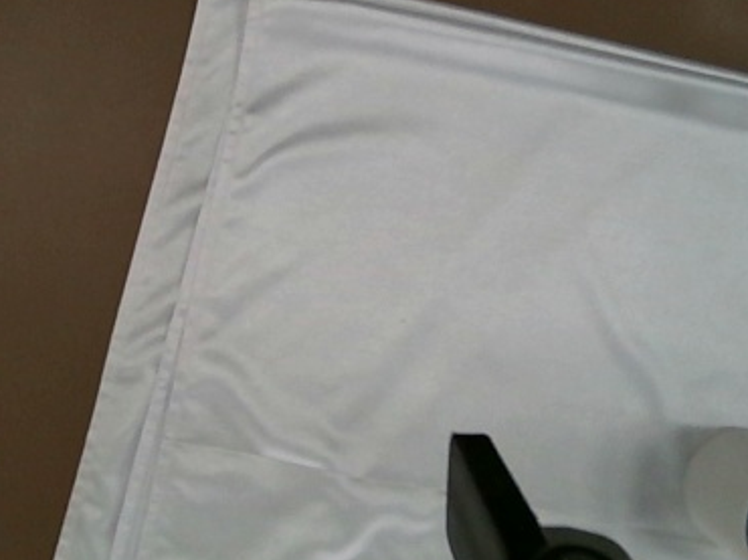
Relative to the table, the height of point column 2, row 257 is 0 millimeters.
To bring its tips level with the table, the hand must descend 433 millimeters.
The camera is 600 millimeters above the table.
